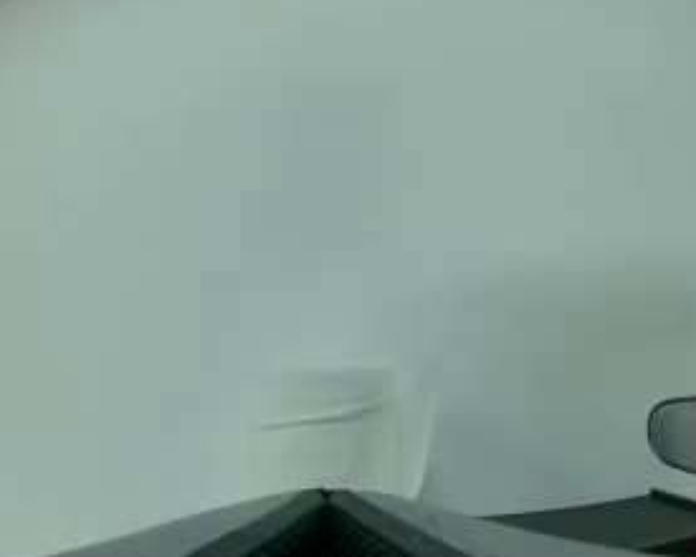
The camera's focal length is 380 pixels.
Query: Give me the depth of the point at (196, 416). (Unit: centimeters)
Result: 27.8
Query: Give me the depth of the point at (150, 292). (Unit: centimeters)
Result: 32.3
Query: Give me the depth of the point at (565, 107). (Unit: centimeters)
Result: 34.8
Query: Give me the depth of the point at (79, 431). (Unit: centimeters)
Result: 28.4
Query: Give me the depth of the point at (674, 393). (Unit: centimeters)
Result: 24.7
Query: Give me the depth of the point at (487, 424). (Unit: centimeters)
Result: 25.6
